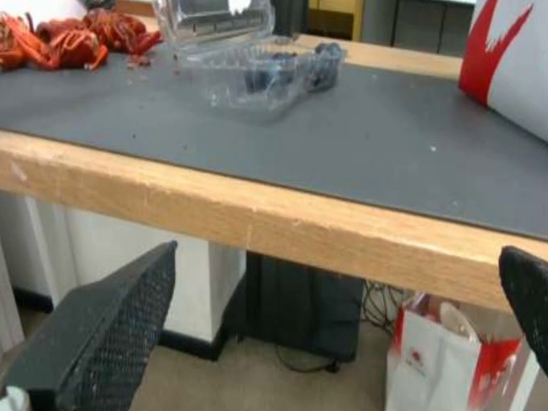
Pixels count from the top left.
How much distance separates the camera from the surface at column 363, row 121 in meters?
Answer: about 0.362 m
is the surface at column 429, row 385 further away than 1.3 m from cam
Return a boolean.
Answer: false
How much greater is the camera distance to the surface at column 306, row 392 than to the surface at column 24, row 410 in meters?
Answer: about 1.073 m
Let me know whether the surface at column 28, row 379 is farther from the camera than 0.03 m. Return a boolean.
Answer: true
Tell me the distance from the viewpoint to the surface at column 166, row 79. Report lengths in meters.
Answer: about 0.429 m
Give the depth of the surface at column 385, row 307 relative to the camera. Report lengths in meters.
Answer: about 1.439 m
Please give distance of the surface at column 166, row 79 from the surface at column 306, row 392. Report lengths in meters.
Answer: about 0.903 m
